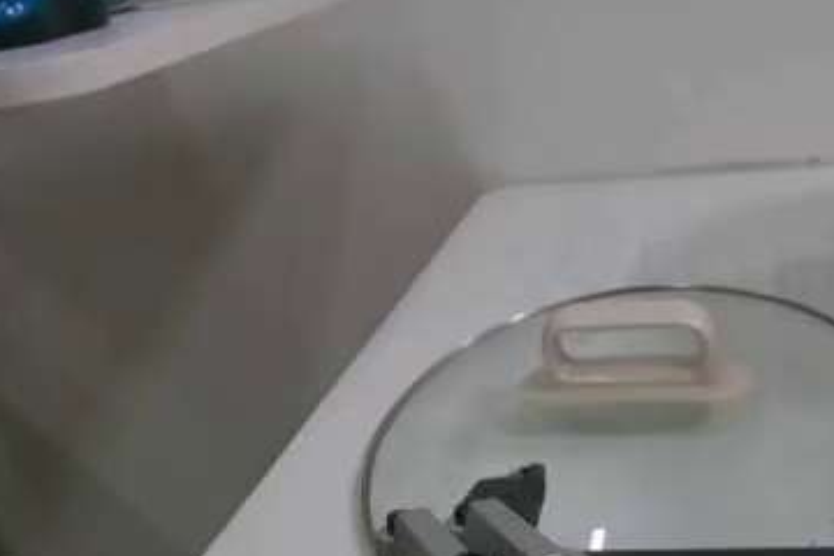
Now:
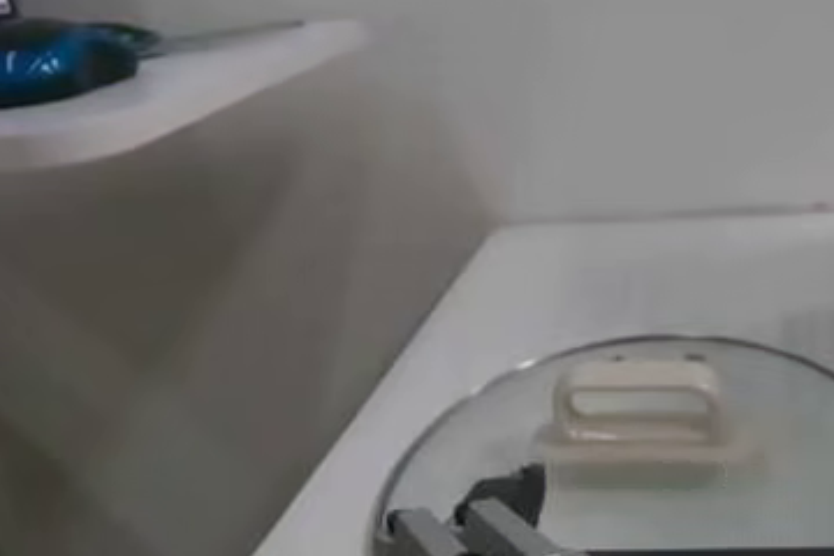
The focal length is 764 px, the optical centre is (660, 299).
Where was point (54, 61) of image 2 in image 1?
[19, 4]
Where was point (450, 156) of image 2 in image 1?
[438, 116]
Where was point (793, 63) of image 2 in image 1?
[784, 12]
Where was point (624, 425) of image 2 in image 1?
[615, 366]
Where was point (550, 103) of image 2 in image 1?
[537, 58]
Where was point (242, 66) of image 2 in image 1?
[216, 12]
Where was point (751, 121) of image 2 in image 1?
[743, 73]
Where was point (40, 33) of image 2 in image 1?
out of view
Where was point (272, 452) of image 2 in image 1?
[267, 424]
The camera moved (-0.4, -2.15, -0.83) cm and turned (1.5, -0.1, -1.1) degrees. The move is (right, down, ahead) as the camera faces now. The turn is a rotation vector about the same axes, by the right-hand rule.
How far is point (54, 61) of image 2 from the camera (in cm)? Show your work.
Same point in image 1: (19, 4)
Lens distortion: too large to triangulate
Depth: about 38.6 cm
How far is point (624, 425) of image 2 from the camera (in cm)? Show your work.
Same point in image 1: (615, 366)
Lens distortion: small
With the camera's turn undone = (615, 366) rotated by (-1.5, 0.1, 1.1) degrees = (615, 385)
Shift in y = 385 - 425 = -40 px
Pixels from centre = 385 - 299 = 86 px
Depth = (focal length * move down - pixels from centre * move ahead) / shift = (764 * (-2.15) - 86 * (-0.83)) / (-40) = (-1642.6 - (-71.38)) / (-40) = -1571.22 / (-40) = 39.3 cm
